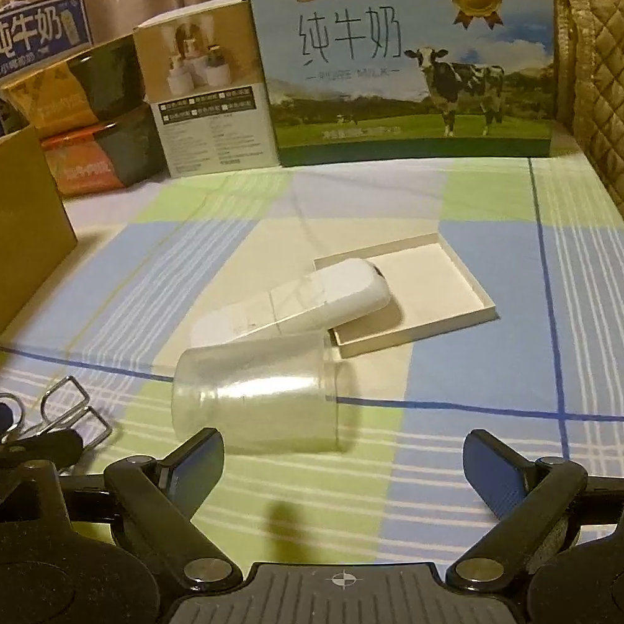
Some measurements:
1. What gripper opening do I need for the translucent plastic cup at (270,392)?
(1) 5.2cm
(2) 11.3cm
1
2. Let me know the length of the translucent plastic cup at (270,392).
(1) 2.7cm
(2) 7.4cm
(3) 4.5cm
(4) 1.7cm
2
